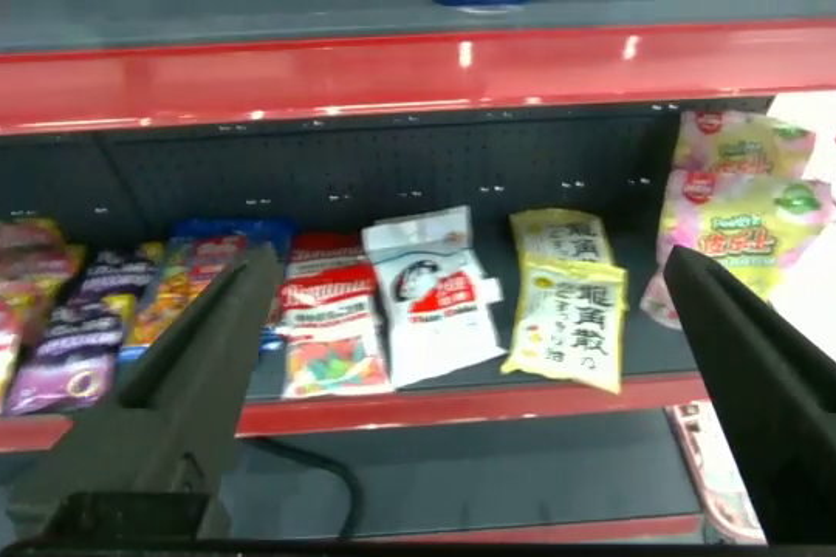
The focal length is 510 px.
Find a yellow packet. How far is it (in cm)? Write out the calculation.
Pixel: (565, 294)
Edge pixels: (516, 311), (621, 330)
Size in the image = sqrt((621 - 516)^2 + (330 - 311)^2) = 107 px
True size ≈ 12.8 cm
Depth = focal length * true size / size in the image = 510 * 12.8 / 107 = 61.0 cm
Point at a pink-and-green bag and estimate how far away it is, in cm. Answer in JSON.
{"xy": [734, 201], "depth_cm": 55.8}
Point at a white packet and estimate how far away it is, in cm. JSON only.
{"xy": [432, 294], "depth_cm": 63.8}
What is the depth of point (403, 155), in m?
0.70
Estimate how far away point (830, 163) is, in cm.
65.5
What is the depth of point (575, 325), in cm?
62.5
